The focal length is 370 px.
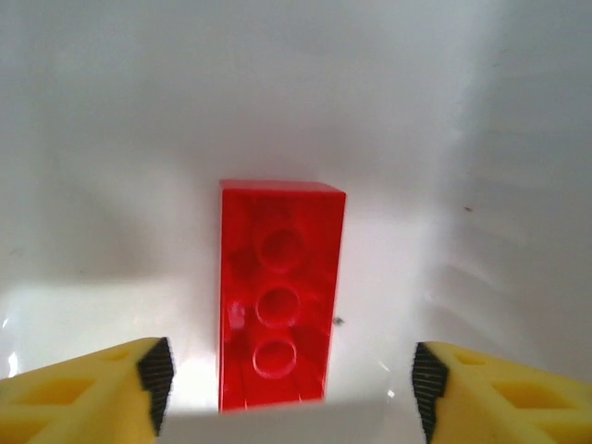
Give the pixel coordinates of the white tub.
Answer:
[296,92]

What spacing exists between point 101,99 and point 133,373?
70 millimetres

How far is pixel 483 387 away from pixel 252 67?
0.310 ft

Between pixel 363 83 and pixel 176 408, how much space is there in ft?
0.405

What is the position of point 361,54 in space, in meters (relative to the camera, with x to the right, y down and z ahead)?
(0.021, -0.051, 0.108)

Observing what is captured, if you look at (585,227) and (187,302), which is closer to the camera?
(585,227)

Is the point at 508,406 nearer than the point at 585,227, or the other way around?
the point at 508,406

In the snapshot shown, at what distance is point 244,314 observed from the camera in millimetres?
98

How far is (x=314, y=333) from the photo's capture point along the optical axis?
10.3cm

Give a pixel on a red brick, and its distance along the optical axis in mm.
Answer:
(279, 295), 98 mm

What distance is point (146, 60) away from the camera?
9.6 cm

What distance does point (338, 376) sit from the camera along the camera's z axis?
0.136 meters

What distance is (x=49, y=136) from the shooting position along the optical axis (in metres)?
0.095

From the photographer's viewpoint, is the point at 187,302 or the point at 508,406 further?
the point at 187,302

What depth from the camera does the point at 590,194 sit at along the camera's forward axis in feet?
0.283

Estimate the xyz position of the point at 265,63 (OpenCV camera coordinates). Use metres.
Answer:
(-0.007, -0.046, 0.103)

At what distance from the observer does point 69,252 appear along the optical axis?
0.104m

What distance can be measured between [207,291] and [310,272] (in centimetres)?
3.8

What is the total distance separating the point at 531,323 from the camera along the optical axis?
97mm
